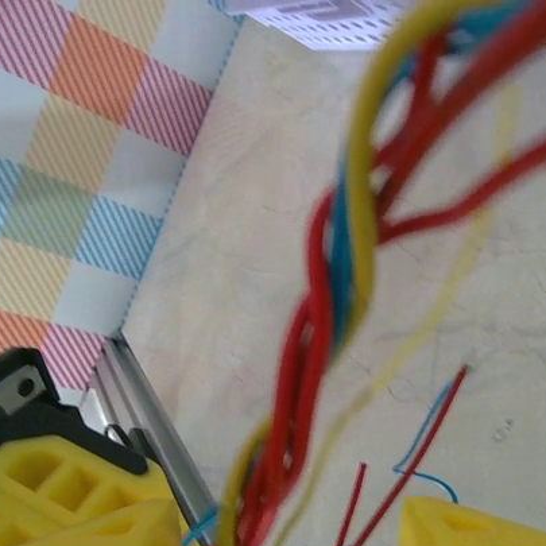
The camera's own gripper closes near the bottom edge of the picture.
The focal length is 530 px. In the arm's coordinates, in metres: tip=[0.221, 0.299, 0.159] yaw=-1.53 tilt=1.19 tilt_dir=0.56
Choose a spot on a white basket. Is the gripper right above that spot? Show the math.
White basket: at (317, 23)
Going straight down, the gripper lands at: (288, 525)
Offset right in the picture ≈ -0.079 m (measured parallel to the ground, though from here the point appears right of the landing spot)
Offset up in the picture ≈ 0.335 m
Picture right, in the arm's axes = (cos(yaw), sin(yaw)) = (cos(-1.53), sin(-1.53)) = (0.041, -0.999)
Picture up, in the arm's axes = (-sin(yaw), cos(yaw)) = (0.999, 0.041)
Move = offset right * picture right + offset up * picture up = -0.079 * (0.041, -0.999) + 0.335 * (0.999, 0.041) = (0.331, 0.093) m
Goal = tip + move = (0.221, 0.299) + (0.331, 0.093) = (0.552, 0.392) m
Length of the move = sqrt(0.331^2 + 0.093^2) = 0.344 m
Lined up (within 0.02 m)? 0.344 >= 0.02, so no
